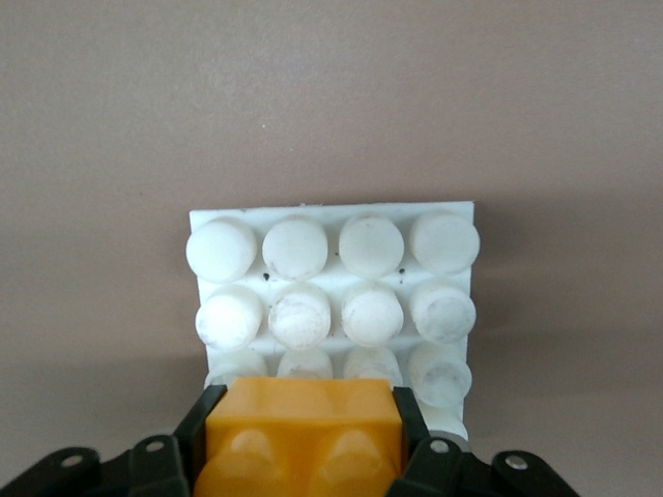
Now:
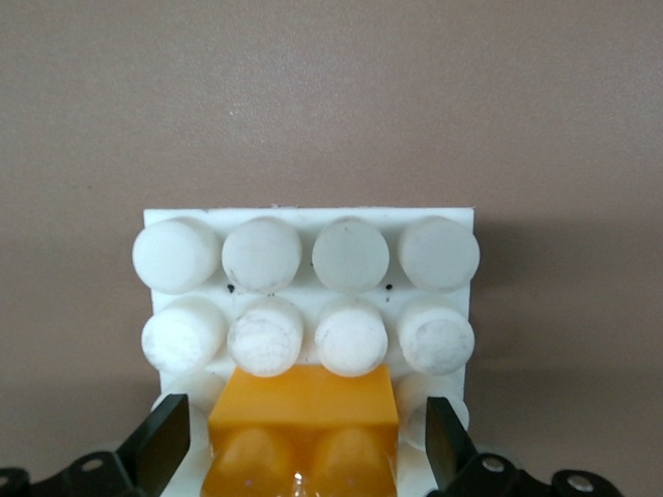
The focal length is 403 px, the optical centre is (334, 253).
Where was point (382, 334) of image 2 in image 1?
[399, 311]
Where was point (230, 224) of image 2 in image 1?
[264, 221]
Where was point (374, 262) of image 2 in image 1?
[391, 252]
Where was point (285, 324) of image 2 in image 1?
[317, 306]
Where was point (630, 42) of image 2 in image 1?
[607, 55]
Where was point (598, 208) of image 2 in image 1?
[580, 198]
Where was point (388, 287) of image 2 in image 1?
[402, 271]
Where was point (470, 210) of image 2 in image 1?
[471, 203]
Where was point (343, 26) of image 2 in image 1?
[359, 47]
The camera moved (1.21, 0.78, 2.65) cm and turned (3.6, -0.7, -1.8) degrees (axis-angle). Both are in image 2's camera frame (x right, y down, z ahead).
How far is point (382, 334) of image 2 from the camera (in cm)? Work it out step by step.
In image 1: (399, 311)
Lens distortion: small
With the camera's turn undone = (399, 311) rotated by (-3.6, 0.7, 1.8) degrees = (403, 339)
Parallax in x = 403 - 382 = 21 px
Pixels from centre = 403 - 334 = 69 px
Depth = (focal length * move right - pixels from centre * move ahead) / parallax = (403 * 1.21 - 69 * 2.65) / 21 = (487.63 - 182.85) / 21 = 304.78 / 21 = 14.5 cm
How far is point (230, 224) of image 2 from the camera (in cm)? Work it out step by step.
In image 1: (264, 221)
Lens distortion: small
With the camera's turn undone = (264, 221) rotated by (-3.6, 0.7, 1.8) degrees = (270, 244)
Parallax in x = 270 - 230 = 40 px
Pixels from centre = 270 - 334 = -64 px
Depth = (focal length * move right - pixels from centre * move ahead) / parallax = (403 * 1.21 - (-64) * 2.65) / 40 = (487.63 - (-169.6)) / 40 = 657.23 / 40 = 16.4 cm
